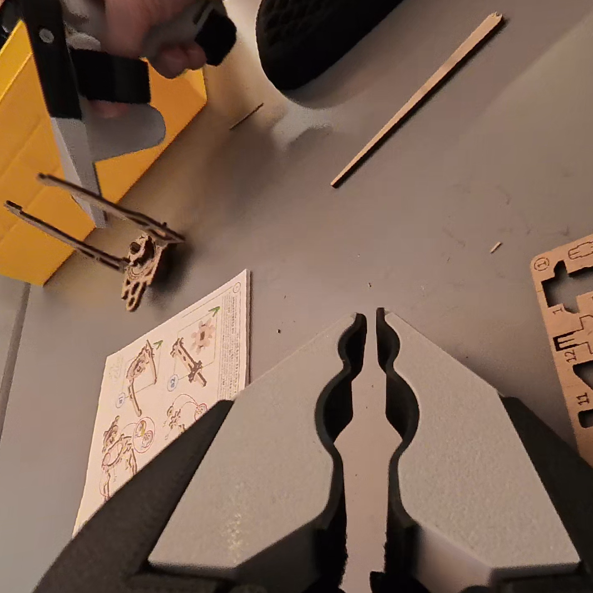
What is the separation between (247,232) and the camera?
0.926ft

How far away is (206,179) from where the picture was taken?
0.354 m

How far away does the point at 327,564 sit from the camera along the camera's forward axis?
7.0cm

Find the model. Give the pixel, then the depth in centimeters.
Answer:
[141, 260], 32.9 centimeters

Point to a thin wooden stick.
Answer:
(418, 98)

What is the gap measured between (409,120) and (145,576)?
214mm

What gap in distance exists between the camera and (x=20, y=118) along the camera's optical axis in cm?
38.8

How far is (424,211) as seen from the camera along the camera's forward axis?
18.9cm

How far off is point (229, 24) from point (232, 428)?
0.299m

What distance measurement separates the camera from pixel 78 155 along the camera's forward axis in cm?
29.2

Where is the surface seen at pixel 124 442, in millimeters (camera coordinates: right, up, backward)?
(-96, -89, -277)

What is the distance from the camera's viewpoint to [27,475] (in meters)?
0.354

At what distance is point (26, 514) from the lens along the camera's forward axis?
0.330 m

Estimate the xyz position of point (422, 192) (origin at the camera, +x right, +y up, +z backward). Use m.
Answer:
(0.057, 0.044, -0.194)
